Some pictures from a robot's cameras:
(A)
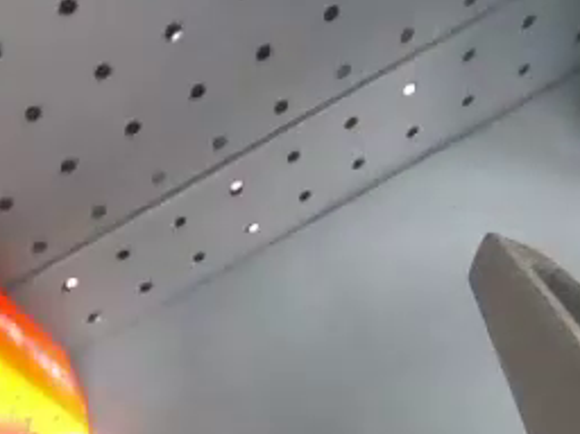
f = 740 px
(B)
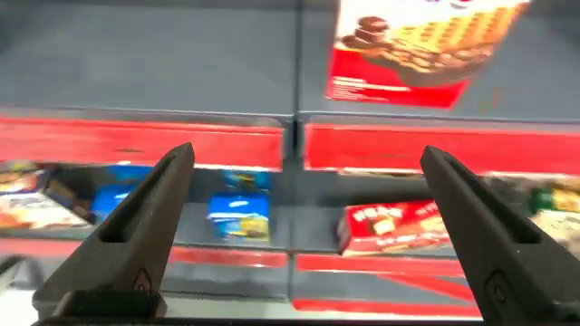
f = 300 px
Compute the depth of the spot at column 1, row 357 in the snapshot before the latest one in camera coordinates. 22.2 cm
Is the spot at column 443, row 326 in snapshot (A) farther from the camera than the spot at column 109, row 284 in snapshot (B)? Yes
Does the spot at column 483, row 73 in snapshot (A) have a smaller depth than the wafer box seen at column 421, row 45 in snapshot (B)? No
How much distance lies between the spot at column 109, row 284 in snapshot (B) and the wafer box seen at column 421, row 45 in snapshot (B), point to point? 19.4 cm
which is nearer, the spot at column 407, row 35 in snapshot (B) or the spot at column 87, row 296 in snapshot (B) The spot at column 87, row 296 in snapshot (B)
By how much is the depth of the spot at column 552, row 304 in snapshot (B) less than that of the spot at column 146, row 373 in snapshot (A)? 23.0 cm
